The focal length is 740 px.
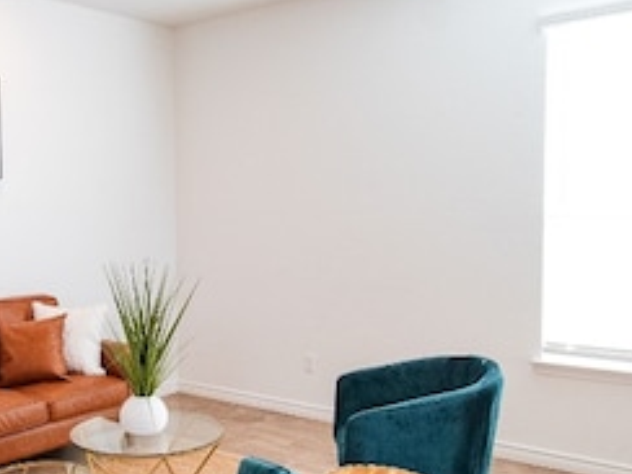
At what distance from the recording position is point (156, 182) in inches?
221

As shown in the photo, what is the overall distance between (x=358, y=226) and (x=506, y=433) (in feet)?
4.96

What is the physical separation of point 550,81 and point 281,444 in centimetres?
256

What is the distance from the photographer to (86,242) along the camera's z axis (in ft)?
16.5

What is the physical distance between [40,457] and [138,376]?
4.50 feet

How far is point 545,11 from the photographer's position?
4.30m

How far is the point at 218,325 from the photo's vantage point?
5.58m

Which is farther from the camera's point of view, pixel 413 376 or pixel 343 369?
pixel 343 369

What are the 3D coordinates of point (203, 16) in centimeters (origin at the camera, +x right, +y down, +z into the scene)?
(-86, -162, 547)

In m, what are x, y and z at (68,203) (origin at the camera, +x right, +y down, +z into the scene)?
(-1.72, -0.23, 4.89)

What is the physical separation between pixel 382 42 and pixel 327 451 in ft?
8.29

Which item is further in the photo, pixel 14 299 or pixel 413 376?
pixel 14 299

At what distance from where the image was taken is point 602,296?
4.27m

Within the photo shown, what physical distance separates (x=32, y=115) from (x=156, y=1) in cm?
114

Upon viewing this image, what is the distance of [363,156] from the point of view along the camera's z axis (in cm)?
488

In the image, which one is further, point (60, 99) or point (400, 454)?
point (60, 99)

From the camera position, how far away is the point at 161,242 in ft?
18.6

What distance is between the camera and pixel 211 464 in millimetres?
3996

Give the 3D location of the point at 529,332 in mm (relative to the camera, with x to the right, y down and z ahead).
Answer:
(1139, 544, 4392)

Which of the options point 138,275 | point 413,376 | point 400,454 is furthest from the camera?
point 138,275

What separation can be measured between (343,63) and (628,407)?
2586 mm

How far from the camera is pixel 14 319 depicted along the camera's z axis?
417 cm

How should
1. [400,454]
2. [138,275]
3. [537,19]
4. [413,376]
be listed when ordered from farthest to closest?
[138,275]
[537,19]
[413,376]
[400,454]
